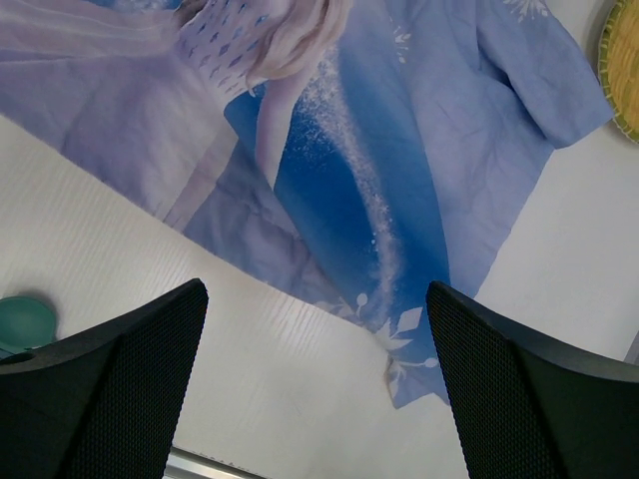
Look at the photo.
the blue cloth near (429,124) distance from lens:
341 mm.
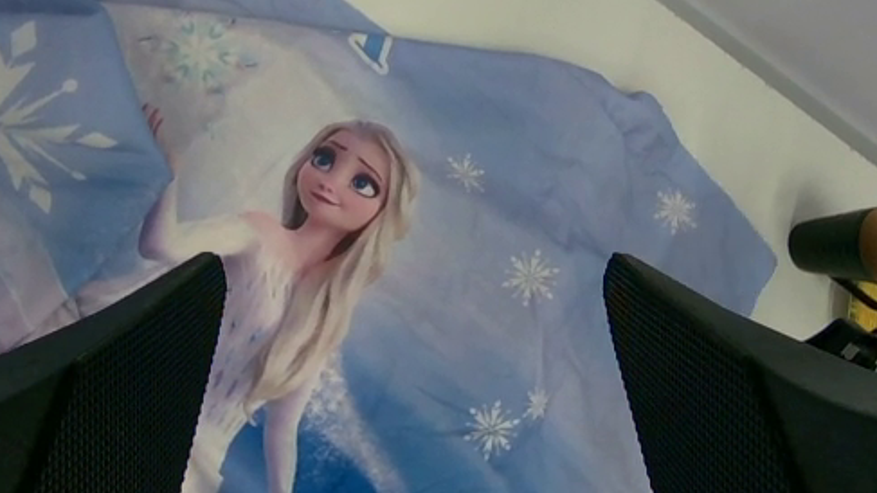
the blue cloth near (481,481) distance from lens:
505 mm.
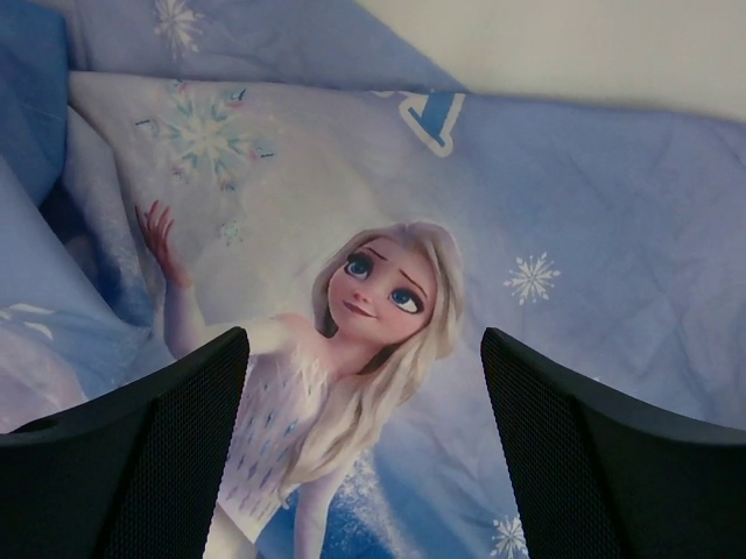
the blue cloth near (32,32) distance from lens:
220 mm.
